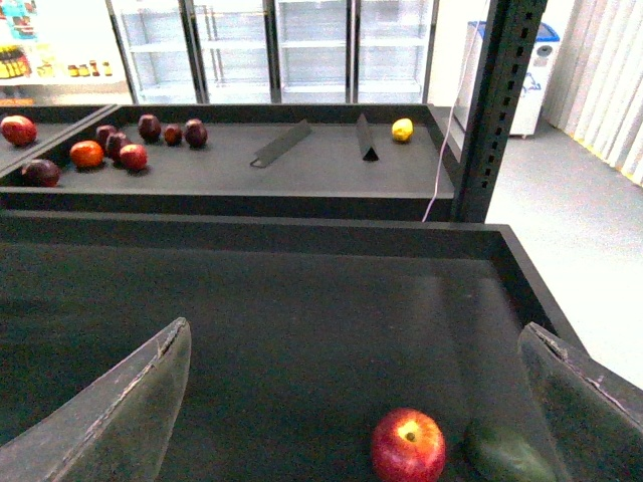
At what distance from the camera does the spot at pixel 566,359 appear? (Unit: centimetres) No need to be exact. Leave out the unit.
8
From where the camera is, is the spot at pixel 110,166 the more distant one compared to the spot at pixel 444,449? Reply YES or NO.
YES
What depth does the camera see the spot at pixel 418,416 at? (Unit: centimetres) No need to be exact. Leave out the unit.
45
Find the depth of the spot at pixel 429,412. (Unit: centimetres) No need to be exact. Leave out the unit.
51
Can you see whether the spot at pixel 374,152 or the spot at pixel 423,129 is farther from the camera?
spot at pixel 423,129
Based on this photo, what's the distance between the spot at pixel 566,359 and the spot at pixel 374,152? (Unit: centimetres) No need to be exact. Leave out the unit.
119
